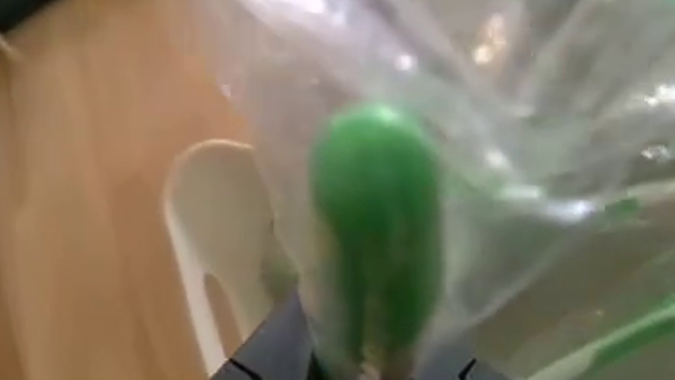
Please tell me the depth of pixel (362,60) as seen from the camera. Tell me briefly.
Answer: Pixel (362,60) is at a depth of 8.6 inches.
Please tell me the depth of pixel (503,202) as seen from the camera. Tell me briefly.
Answer: Pixel (503,202) is at a depth of 7.0 inches.
Please tell me the depth of pixel (105,144) as seen from the camera. Tell me briefly.
Answer: Pixel (105,144) is at a depth of 13.4 inches.
Please tell me the depth of pixel (195,190) as seen from the camera. Tell me briefly.
Answer: Pixel (195,190) is at a depth of 8.1 inches.
